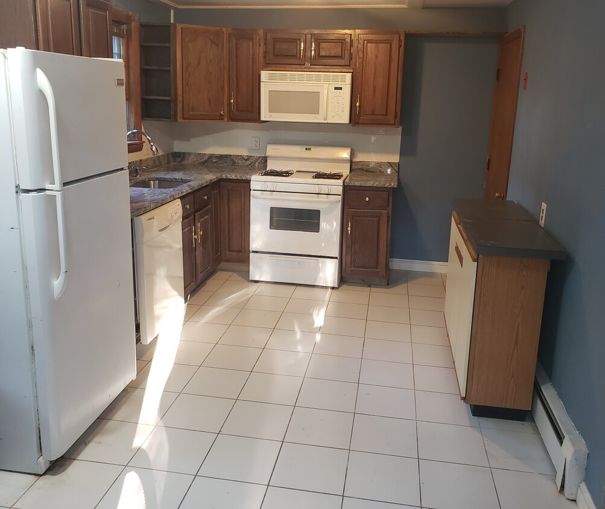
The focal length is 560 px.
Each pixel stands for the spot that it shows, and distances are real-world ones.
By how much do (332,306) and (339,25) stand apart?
2333mm

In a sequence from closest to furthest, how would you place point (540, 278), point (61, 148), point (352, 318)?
point (61, 148) → point (540, 278) → point (352, 318)

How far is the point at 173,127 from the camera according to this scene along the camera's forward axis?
16.7ft

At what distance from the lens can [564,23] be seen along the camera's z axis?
108 inches

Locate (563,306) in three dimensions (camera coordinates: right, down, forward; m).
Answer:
(1.13, 0.23, 2.41)

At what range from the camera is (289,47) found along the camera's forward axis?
440cm

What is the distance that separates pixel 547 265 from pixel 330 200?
6.97ft

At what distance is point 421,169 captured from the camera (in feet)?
15.7

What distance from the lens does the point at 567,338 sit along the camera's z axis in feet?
7.64

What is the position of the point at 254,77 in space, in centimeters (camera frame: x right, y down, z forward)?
(-39, -144, 451)

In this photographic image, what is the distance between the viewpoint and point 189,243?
4016mm

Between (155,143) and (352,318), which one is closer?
(352,318)

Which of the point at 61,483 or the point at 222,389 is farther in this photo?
the point at 222,389

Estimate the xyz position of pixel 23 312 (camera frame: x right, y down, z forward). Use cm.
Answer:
(-104, 22, 207)

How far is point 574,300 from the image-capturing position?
2.27 m

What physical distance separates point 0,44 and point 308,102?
2614 millimetres

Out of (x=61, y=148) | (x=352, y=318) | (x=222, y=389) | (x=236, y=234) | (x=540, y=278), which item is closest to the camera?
(x=61, y=148)

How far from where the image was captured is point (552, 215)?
265cm

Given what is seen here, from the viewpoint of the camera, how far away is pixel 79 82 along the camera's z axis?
2.14m

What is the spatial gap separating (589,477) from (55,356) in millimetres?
2031

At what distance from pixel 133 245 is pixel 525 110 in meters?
2.51

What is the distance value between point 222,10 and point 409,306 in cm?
294
